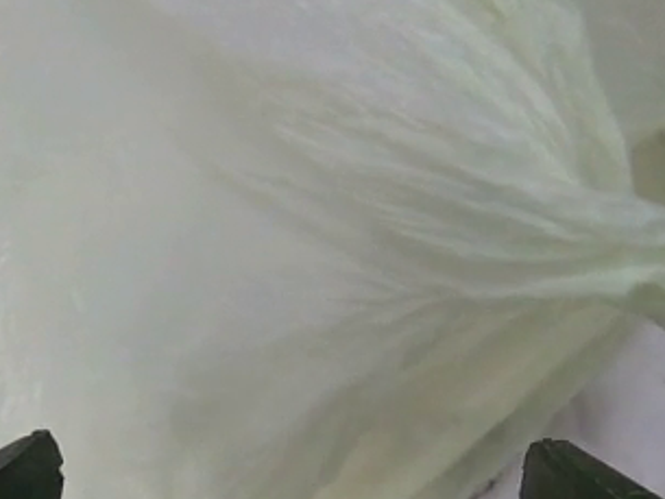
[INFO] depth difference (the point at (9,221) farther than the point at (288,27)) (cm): 10.8
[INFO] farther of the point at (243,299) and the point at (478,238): point at (243,299)
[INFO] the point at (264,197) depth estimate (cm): 14.1
